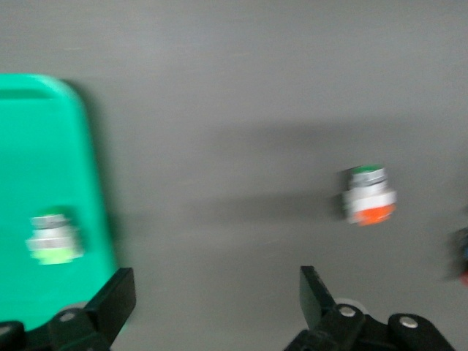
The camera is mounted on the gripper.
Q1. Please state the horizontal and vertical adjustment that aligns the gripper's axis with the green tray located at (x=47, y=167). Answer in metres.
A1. Left 0.206 m, then up 0.060 m

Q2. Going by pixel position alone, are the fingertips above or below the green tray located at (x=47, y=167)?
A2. Below

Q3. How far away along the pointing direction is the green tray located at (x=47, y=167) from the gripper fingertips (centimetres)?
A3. 16.4 cm

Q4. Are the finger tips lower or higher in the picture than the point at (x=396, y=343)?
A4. Higher

